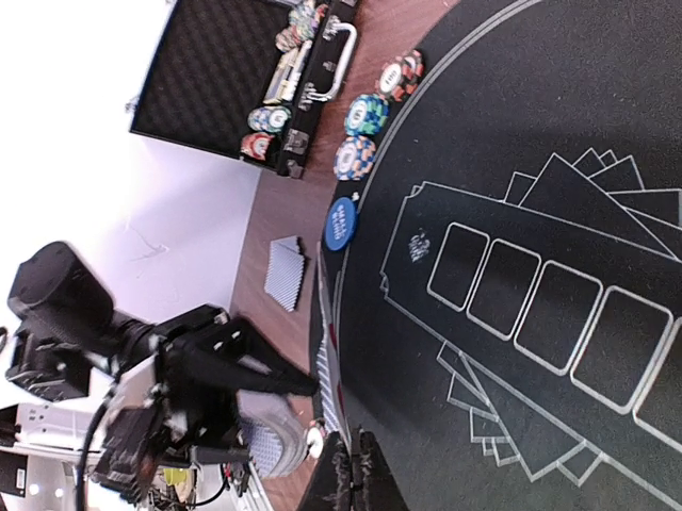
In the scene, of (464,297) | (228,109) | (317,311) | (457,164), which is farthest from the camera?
(228,109)

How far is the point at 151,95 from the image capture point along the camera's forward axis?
0.51m

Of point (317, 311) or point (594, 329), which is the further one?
point (317, 311)

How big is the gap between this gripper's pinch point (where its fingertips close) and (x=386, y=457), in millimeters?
160

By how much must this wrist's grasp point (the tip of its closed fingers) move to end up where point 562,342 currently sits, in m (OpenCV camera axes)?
(0.097, -0.014, 0.050)

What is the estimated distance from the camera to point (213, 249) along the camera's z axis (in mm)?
652

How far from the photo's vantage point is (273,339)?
42.9cm

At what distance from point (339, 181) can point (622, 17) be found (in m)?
0.27

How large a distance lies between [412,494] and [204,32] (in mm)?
672

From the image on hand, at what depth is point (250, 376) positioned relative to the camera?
0.640ft

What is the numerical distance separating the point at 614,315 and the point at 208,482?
31.03 inches

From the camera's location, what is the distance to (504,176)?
0.18 m

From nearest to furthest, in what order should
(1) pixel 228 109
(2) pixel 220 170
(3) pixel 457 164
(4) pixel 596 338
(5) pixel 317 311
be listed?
(4) pixel 596 338
(3) pixel 457 164
(5) pixel 317 311
(1) pixel 228 109
(2) pixel 220 170

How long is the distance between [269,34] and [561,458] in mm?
668

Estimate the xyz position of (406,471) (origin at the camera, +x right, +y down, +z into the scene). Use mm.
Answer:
(39, 143, 206)

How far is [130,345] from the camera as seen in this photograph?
8.65 inches

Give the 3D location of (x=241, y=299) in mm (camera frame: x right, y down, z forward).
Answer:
(-169, 76, 564)

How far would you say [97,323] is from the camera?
20.5cm

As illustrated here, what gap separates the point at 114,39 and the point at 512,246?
675mm

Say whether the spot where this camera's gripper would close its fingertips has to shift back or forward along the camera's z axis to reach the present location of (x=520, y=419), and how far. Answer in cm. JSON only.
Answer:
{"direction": "forward", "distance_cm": 5.8}

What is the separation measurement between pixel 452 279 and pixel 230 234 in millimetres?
534

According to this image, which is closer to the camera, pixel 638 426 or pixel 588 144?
pixel 638 426

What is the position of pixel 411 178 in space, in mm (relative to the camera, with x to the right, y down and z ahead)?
(47, -53, 254)

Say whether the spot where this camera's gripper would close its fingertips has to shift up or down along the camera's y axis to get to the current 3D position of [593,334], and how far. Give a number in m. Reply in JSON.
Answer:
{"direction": "up", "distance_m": 0.019}

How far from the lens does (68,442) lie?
0.34m

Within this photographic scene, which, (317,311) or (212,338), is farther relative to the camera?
(317,311)

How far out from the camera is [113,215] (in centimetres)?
55.0
